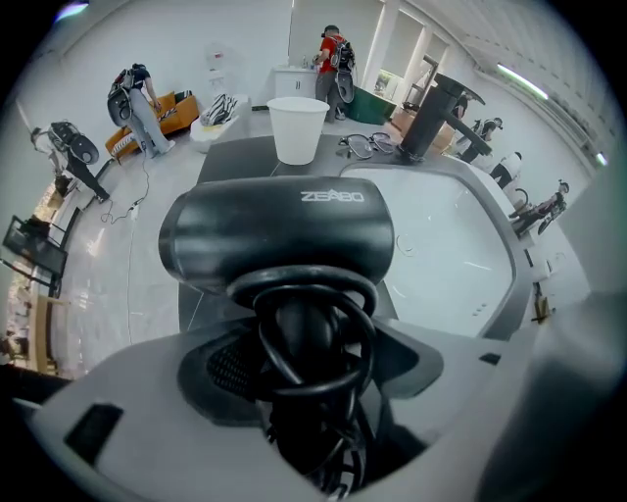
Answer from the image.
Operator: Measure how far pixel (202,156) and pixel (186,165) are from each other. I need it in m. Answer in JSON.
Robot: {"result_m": 0.21}
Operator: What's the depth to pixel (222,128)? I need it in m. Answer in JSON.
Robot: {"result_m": 1.17}
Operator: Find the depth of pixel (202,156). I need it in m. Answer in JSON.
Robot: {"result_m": 1.31}
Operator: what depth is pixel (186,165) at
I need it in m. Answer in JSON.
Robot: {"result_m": 1.23}
